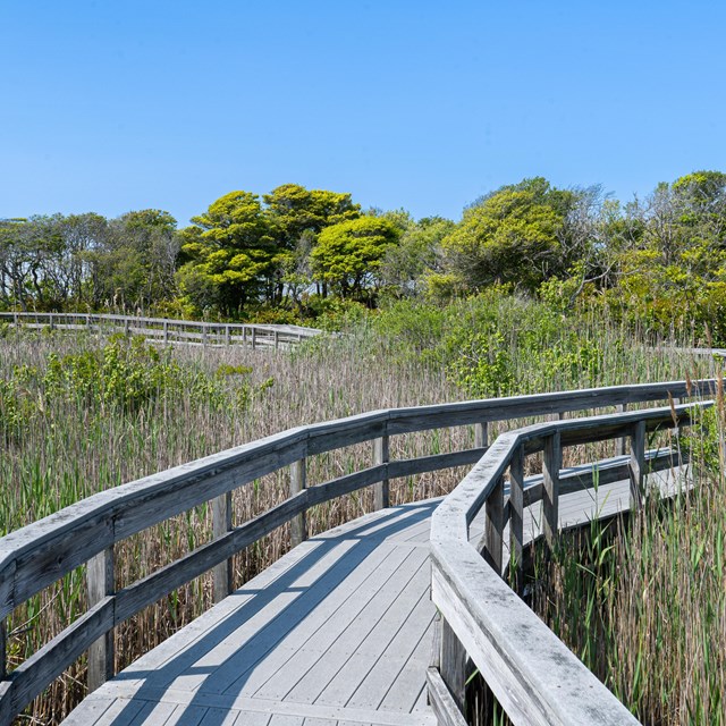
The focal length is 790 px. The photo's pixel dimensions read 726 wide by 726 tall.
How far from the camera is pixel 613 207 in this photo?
75.2 ft

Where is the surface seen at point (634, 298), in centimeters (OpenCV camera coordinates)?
(385, -91, 1116)

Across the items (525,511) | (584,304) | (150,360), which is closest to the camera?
(525,511)

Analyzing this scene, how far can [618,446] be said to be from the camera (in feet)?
21.5

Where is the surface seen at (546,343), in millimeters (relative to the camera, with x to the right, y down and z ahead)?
(2479, -269, 10656)

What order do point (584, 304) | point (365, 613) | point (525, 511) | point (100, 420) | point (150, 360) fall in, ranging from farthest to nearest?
point (584, 304)
point (150, 360)
point (100, 420)
point (525, 511)
point (365, 613)

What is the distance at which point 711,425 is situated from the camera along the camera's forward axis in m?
5.08

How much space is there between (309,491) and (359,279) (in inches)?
1214

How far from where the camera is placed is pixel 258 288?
36.4m

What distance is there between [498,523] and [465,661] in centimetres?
81

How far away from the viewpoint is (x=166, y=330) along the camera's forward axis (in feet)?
61.7

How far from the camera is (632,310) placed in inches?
515

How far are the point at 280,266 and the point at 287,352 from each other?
23.3 metres

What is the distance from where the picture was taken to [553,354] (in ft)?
28.7

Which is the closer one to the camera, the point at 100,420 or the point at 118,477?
the point at 118,477

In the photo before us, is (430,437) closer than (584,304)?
Yes

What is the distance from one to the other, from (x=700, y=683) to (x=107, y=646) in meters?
1.94

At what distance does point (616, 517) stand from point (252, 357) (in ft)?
29.1

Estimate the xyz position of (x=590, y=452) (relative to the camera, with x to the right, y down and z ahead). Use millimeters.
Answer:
(1969, 771, 6820)

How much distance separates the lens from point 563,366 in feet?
29.2

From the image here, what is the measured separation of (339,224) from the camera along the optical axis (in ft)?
118

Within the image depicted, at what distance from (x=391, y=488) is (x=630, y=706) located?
11.5ft

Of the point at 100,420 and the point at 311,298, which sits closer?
the point at 100,420
